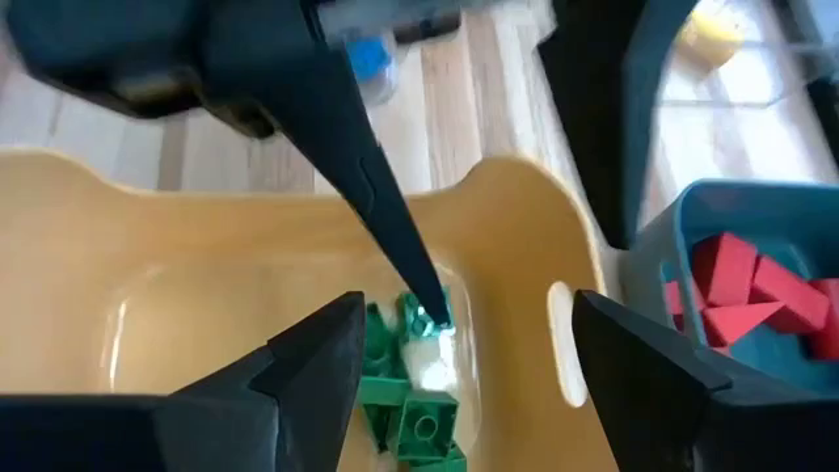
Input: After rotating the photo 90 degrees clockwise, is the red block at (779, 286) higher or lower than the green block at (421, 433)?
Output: Lower.
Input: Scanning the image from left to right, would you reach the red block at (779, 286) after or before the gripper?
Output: After.
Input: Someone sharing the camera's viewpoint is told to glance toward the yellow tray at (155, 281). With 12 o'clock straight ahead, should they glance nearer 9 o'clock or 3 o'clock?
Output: 9 o'clock.
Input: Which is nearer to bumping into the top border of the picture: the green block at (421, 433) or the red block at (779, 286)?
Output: The red block.
